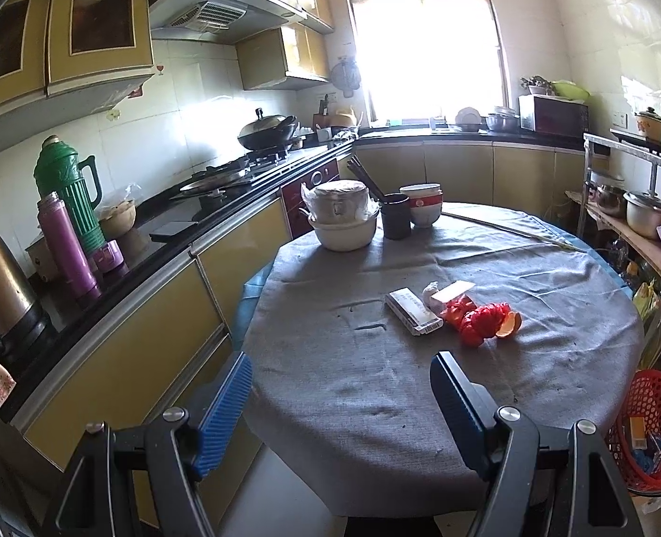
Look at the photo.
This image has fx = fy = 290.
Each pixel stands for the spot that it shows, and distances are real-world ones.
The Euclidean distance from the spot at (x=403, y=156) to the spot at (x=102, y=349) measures 68.4 inches.
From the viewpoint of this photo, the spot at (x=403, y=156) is 65.2 inches away.
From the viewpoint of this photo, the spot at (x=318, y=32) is 66.9 inches away.
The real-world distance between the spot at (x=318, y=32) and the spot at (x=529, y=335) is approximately 93.3 inches.
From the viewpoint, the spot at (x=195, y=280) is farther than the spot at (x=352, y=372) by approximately 8.6 inches.
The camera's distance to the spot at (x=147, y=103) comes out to 36.1 inches.
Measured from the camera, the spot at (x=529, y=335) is 14.7 inches away.
